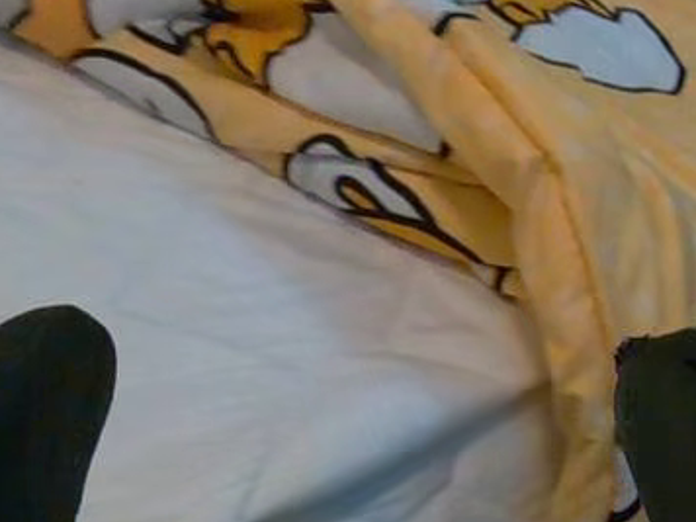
- The point at <683, 513> — depth in m?
= 0.086
- Okay, how far behind the point at <298, 474> does the point at <335, 307> sit in m?
= 0.066
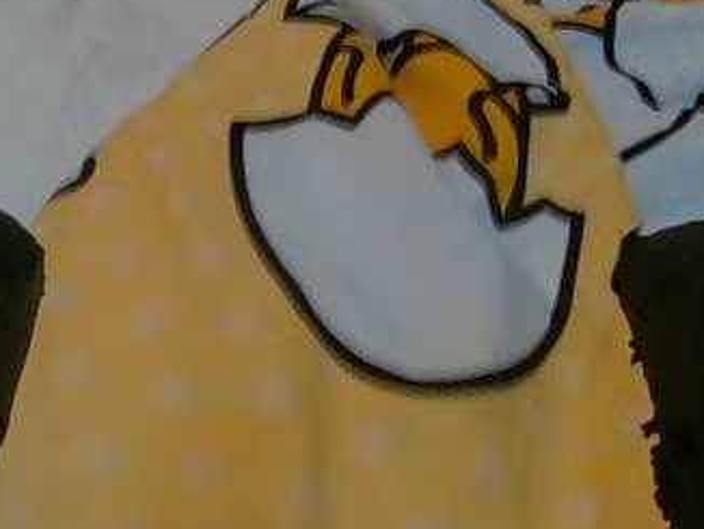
- The point at <502, 68> — depth in m?
= 0.342
- Okay, how far behind the point at <7, 232> does the point at <83, 251> sit in m?
= 0.170
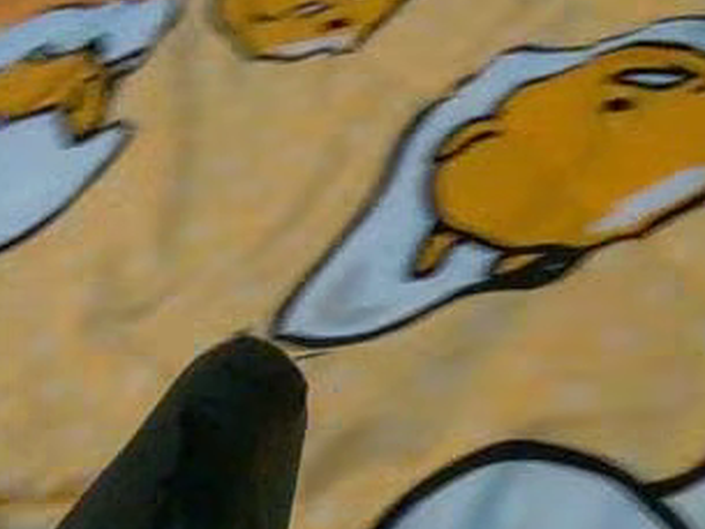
- The point at <407, 345> — depth in m?
= 0.307
- Okay, how far behind the point at <21, 463> does the point at <696, 123> sit in m?
= 0.050
